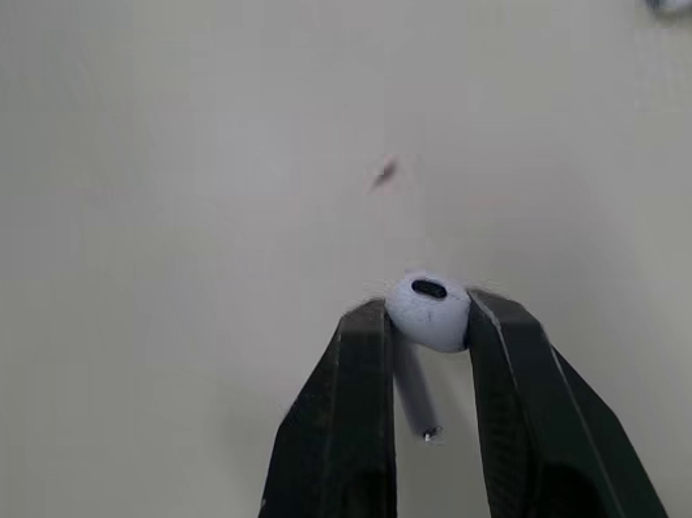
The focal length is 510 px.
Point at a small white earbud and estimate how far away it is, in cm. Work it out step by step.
Location: (428, 307)
Edges: (388, 295), (467, 324)
Size in the image = √((467 - 388)² + (324 - 295)²) = 84 px
Physical size ≈ 1.5 cm
Depth = focal length · physical size / size in the image = 510 · 1.5 / 84 = 9.1 cm
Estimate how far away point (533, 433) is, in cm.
6.2
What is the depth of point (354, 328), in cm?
7.9
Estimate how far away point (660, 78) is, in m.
0.133
